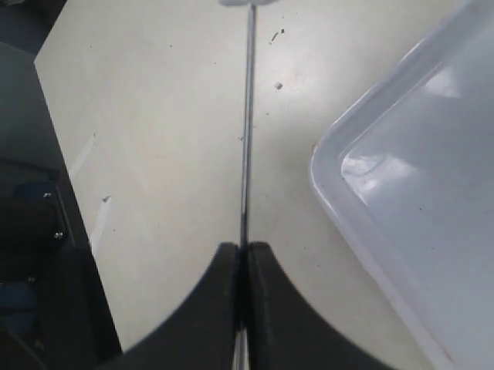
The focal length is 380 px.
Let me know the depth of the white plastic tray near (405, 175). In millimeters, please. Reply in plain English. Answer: The depth is 218 millimeters.
